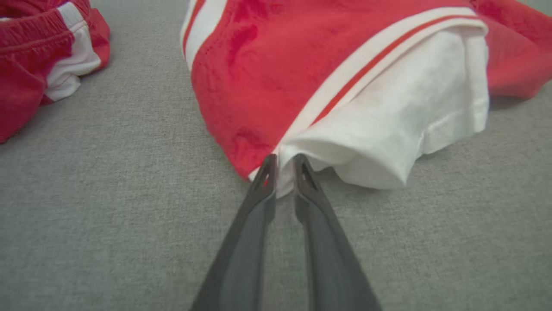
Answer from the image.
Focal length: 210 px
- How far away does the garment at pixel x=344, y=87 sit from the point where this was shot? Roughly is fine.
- Around 11 cm
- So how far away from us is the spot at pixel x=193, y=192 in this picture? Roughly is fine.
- Around 12 cm
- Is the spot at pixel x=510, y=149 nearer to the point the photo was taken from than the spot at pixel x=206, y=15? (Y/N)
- N
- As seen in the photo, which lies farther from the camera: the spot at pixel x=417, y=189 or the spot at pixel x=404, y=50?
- The spot at pixel x=417, y=189
